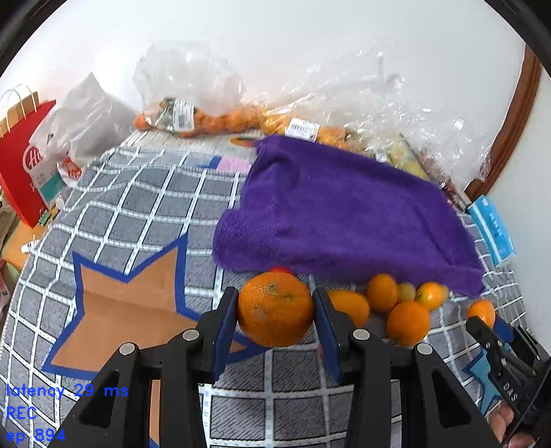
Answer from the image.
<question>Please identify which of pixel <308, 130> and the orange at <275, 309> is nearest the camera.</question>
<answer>It looks like the orange at <275, 309> is nearer.</answer>
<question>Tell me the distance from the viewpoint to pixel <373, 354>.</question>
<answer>Around 5.9 centimeters.</answer>
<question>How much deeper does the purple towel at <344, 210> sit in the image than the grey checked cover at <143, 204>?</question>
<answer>I'd say 5.8 centimeters.</answer>
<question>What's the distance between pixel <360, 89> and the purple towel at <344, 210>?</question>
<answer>Roughly 27.8 centimeters.</answer>
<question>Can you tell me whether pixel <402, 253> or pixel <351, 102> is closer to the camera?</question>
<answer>Pixel <402, 253> is closer to the camera.</answer>
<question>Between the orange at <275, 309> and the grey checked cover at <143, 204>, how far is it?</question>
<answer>Around 19.7 centimeters.</answer>
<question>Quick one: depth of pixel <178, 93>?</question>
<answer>The depth is 22.7 centimeters.</answer>
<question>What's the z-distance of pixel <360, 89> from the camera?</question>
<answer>It's roughly 35.1 centimeters from the lens.</answer>
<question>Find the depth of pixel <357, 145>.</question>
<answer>37.6 centimeters from the camera.</answer>
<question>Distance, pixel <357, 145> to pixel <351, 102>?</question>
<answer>9.2 centimeters</answer>
